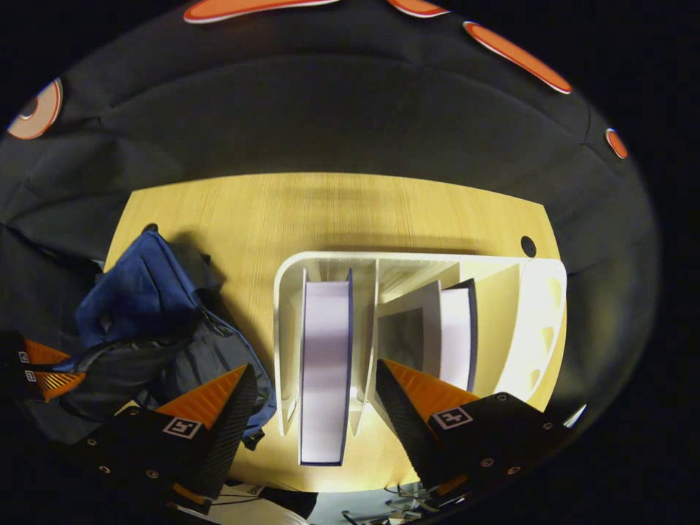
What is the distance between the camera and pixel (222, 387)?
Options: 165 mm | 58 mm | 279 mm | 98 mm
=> 98 mm
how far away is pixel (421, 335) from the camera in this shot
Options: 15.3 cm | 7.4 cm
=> 15.3 cm
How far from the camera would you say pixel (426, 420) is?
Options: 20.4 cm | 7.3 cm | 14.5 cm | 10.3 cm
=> 7.3 cm
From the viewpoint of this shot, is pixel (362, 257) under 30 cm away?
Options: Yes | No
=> Yes
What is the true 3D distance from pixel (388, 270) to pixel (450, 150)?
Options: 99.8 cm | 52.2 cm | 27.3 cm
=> 27.3 cm
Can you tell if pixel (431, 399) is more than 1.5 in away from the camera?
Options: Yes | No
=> Yes
